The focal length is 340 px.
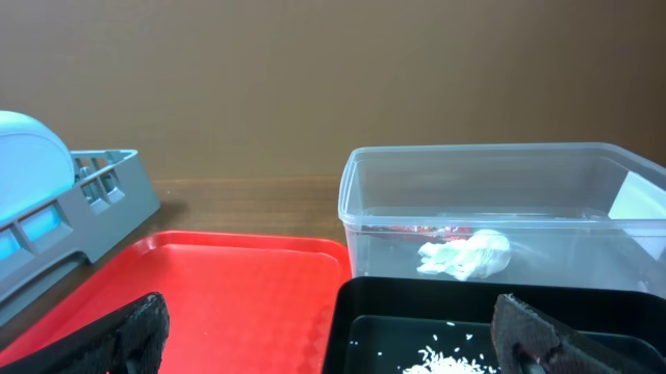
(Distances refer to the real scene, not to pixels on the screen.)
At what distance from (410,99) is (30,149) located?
1.659ft

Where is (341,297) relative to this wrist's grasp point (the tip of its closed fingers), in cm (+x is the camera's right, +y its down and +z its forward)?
(1.1, 6.5, 20.6)

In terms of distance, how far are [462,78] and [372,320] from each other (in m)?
0.406

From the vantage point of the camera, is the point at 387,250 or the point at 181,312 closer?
the point at 387,250

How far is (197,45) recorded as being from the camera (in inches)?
22.29

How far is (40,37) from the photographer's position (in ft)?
1.952

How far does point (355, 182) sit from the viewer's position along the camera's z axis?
40.4 centimetres

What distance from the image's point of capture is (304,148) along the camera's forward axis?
0.624 meters

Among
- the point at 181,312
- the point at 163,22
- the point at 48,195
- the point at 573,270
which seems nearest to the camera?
the point at 573,270

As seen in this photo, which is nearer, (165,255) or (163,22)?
(165,255)

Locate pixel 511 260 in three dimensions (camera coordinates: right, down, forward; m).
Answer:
(0.160, 0.065, 0.296)

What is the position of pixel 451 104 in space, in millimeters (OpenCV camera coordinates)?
(200, -135, 554)

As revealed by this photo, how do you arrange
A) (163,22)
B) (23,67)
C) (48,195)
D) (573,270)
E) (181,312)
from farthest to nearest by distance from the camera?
(23,67) → (163,22) → (48,195) → (181,312) → (573,270)

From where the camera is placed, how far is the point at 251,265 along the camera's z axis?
409 millimetres

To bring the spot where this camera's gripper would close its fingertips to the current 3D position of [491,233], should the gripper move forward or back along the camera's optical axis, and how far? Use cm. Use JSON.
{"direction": "forward", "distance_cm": 18.4}

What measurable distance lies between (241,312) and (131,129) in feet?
1.616

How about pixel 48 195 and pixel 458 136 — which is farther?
pixel 458 136

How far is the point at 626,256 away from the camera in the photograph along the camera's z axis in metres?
0.279

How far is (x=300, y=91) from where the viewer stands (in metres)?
0.578

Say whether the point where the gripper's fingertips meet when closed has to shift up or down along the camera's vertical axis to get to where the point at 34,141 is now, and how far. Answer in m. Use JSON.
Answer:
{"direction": "up", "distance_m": 0.082}

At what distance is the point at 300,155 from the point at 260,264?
271 mm

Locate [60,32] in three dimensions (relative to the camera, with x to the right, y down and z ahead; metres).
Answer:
(-0.471, -0.270, 0.586)

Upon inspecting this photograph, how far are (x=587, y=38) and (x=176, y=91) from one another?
664 millimetres

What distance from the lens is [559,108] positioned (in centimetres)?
53.5

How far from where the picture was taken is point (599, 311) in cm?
28.0

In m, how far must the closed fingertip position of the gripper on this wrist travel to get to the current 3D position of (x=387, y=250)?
0.220

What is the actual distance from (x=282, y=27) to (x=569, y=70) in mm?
447
